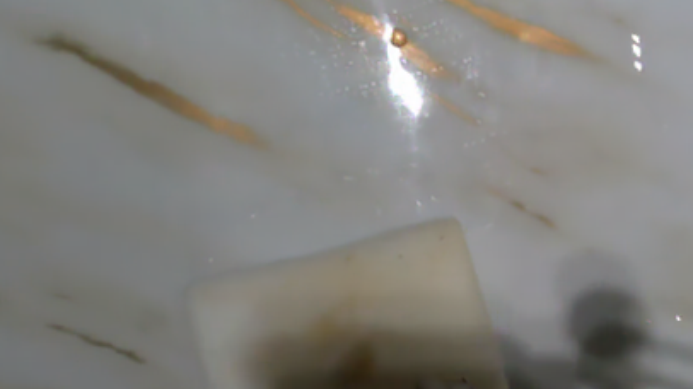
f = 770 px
> How far does point (x=347, y=115) lie from the point of view of this shot?
roughly 28.8 cm
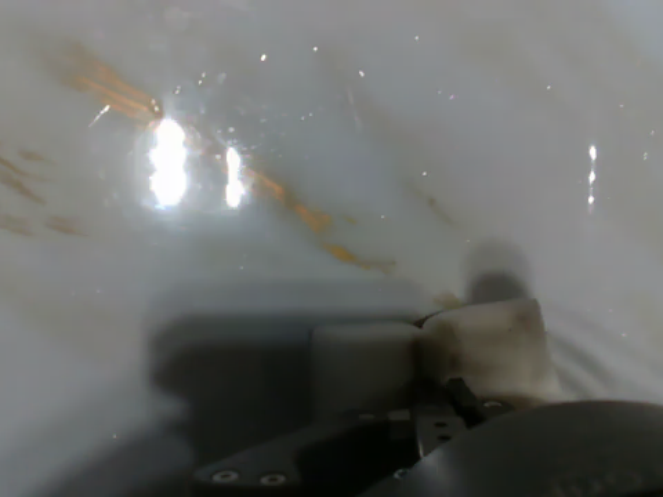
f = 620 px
> How far does point (x=376, y=72) lie from the point of view of this shot?
roughly 22.8 cm
